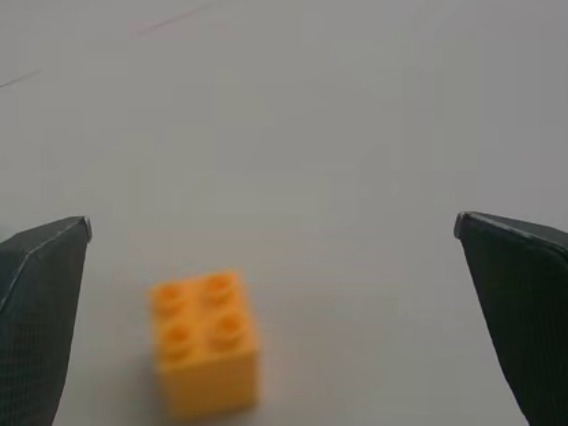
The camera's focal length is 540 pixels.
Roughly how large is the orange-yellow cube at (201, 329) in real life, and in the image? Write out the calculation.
Physical span: about 4.3 cm
Edge pixels: (192, 279), (218, 412)
Span in the image = sqrt((218 - 192)^2 + (412 - 279)^2) = 136 px
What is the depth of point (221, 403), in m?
0.16
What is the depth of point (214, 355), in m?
0.15
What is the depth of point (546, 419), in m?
0.07
